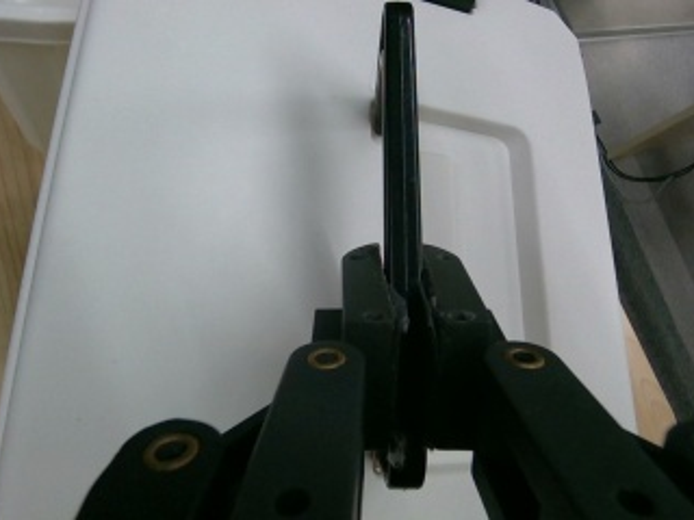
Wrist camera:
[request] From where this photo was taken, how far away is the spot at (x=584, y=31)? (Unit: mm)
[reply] ~1591 mm
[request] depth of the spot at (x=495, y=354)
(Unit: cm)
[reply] ~7.3 cm
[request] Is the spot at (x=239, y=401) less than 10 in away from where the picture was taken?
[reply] yes
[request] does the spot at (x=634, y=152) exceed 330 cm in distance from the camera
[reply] no
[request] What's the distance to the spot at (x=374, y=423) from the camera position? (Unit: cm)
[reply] ~7.8 cm
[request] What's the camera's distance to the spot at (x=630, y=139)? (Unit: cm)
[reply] ~153.0 cm
